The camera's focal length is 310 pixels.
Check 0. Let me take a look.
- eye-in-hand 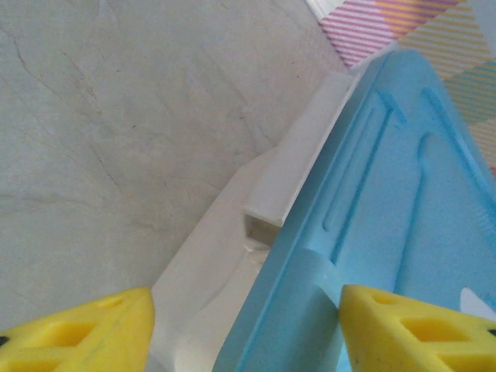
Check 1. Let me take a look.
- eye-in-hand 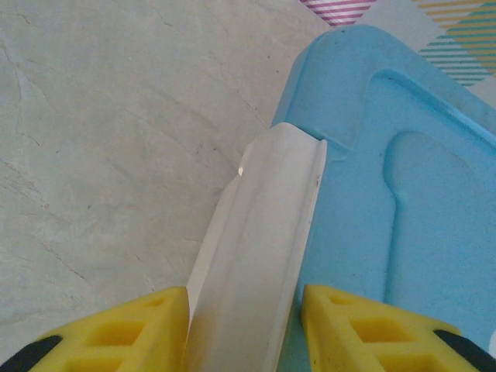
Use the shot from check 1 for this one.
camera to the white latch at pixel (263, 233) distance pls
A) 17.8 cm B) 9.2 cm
B
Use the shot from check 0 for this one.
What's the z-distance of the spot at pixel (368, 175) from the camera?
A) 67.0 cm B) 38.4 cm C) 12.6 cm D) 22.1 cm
C
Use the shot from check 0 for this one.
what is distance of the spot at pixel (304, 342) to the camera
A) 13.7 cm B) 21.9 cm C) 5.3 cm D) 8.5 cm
D
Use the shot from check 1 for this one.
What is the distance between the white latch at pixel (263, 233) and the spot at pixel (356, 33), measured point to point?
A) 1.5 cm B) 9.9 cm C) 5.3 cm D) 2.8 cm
B
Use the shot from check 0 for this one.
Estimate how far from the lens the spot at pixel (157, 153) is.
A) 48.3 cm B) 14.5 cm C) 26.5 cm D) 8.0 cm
C
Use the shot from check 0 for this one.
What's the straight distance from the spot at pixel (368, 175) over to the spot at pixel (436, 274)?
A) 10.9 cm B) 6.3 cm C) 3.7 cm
B
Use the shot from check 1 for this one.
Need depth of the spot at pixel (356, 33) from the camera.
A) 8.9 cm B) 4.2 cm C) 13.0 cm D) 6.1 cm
C
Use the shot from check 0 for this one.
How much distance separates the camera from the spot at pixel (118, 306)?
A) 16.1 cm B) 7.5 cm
B
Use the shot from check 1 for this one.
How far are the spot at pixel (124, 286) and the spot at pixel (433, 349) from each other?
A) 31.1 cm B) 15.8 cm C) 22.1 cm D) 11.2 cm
C
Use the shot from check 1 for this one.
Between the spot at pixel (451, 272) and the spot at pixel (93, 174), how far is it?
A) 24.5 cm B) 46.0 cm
A
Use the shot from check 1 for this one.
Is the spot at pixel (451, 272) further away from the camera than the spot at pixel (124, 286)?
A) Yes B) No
B
